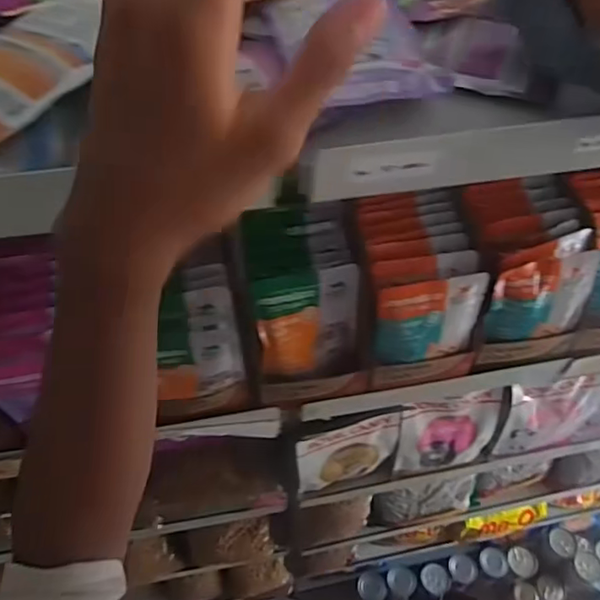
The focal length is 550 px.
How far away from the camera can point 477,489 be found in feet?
3.325

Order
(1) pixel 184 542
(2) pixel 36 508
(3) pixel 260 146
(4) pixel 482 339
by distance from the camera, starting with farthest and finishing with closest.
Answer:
1. (1) pixel 184 542
2. (4) pixel 482 339
3. (2) pixel 36 508
4. (3) pixel 260 146

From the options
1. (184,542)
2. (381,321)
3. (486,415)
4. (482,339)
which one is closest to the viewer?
(381,321)

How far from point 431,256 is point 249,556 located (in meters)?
0.704

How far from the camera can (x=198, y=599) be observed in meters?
1.147

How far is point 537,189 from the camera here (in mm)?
529

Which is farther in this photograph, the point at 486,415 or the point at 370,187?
the point at 486,415

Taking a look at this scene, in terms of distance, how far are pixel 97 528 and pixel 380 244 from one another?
30.5 centimetres

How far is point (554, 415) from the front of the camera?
73.6 cm

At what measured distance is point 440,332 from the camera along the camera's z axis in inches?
18.96

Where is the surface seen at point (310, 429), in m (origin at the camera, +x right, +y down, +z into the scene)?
(0.012, 0.158, 0.660)

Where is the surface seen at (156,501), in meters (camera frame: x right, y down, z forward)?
(-0.179, 0.252, 0.677)

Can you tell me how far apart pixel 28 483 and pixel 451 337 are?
1.148 ft

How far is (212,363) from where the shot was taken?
17.28 inches

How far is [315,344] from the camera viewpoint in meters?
0.492

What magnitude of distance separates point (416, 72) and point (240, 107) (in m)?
0.131

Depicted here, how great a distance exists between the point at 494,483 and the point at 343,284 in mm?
743

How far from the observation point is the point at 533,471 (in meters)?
1.036

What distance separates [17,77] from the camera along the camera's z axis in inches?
10.83

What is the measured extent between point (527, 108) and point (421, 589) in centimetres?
134.3

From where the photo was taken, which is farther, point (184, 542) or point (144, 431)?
point (184, 542)

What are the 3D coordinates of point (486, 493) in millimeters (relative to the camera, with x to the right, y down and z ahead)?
(359, 371, 1034)

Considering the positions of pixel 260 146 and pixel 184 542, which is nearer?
pixel 260 146
